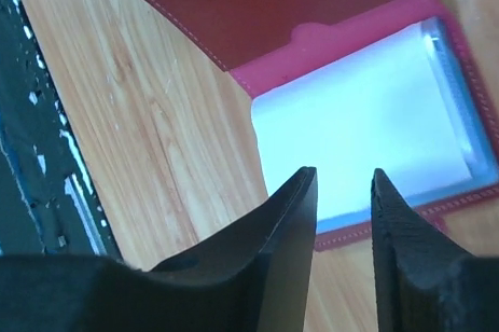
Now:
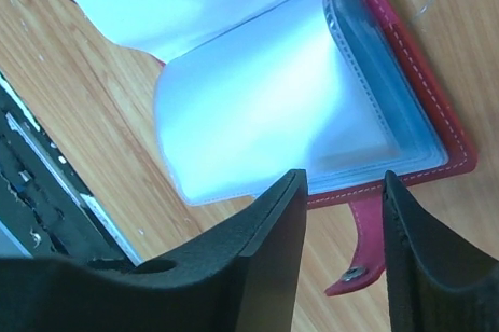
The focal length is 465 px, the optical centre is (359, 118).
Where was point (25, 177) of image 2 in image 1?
[61, 242]
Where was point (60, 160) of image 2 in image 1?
[102, 223]
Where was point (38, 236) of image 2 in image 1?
hidden
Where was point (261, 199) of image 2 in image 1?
on the gripper
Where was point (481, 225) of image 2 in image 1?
hidden
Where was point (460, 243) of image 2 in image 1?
on the gripper
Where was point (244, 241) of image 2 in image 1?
on the gripper
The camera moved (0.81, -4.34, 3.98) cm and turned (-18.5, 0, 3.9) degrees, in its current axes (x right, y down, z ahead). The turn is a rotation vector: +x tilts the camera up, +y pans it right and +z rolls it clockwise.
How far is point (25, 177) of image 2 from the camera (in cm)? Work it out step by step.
Match in image 1: (61, 242)
Lens distortion: small
With the camera's turn undone = (61, 242) rotated by (18.5, 0, -3.9) degrees = (76, 108)
Disparity in y = 108 - 177 = -69 px
Pixels from centre = 108 - 118 = -10 px
Depth = (focal length * move down - pixels from centre * move ahead) / disparity = (465 * (-4.34) - (-10) * 3.98) / (-69) = (-2018.1 - (-39.8)) / (-69) = -1978.3 / (-69) = 28.7 cm
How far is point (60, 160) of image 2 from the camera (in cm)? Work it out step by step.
Match in image 1: (102, 223)
Lens distortion: small
With the camera's turn undone = (102, 223) rotated by (18.5, 0, -3.9) degrees = (111, 88)
Disparity in y = 88 - 160 = -72 px
Pixels from centre = 88 - 118 = -30 px
Depth = (focal length * move down - pixels from centre * move ahead) / disparity = (465 * (-4.34) - (-30) * 3.98) / (-72) = (-2018.1 - (-119.4)) / (-72) = -1898.7 / (-72) = 26.4 cm
